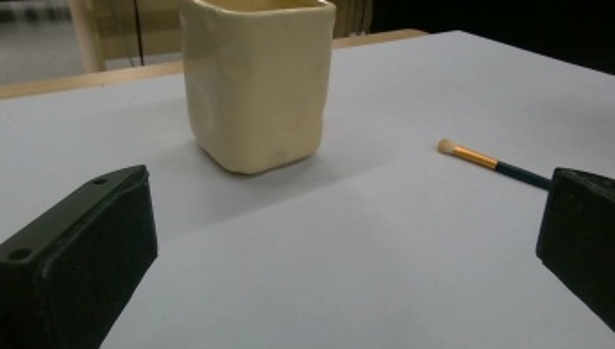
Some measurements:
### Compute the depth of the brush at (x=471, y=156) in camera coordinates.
Roughly 12.3 inches from the viewpoint.

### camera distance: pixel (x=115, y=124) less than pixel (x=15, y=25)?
Yes.

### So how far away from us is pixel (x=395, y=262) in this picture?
It's 8.6 inches away.

